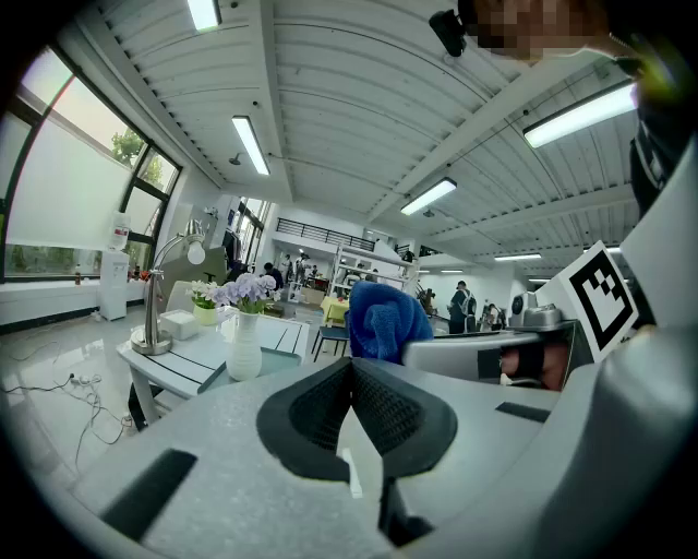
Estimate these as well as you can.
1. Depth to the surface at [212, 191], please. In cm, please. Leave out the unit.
291.9
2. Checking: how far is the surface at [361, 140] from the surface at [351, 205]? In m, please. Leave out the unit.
1.952
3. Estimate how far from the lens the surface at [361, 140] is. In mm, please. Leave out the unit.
1758
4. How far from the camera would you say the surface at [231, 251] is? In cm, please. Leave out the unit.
369.4
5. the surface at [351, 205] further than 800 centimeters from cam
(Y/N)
N
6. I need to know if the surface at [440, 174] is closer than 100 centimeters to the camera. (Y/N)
N
